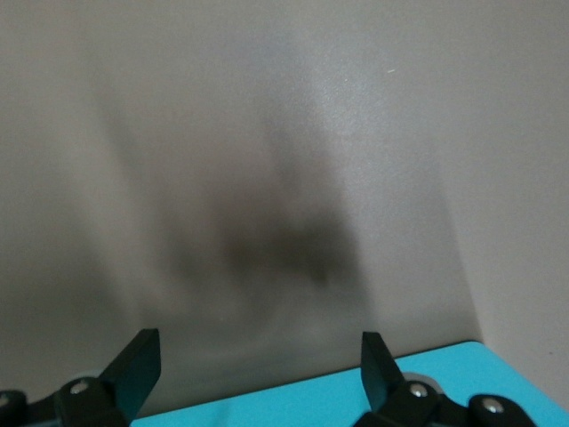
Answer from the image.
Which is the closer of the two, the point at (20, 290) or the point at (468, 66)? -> The point at (468, 66).
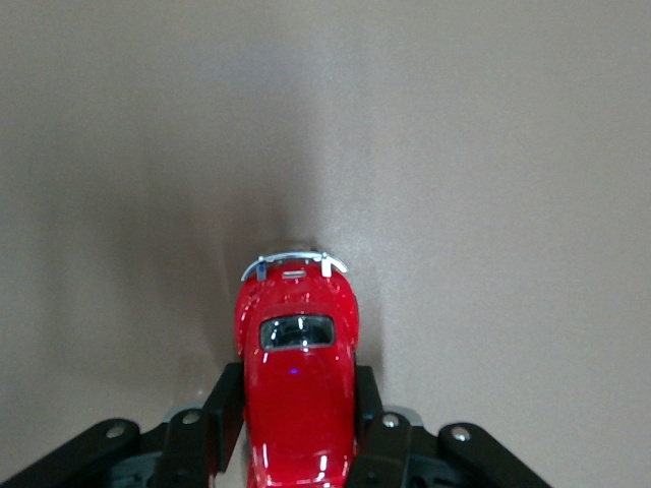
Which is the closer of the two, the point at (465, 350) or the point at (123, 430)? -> The point at (123, 430).
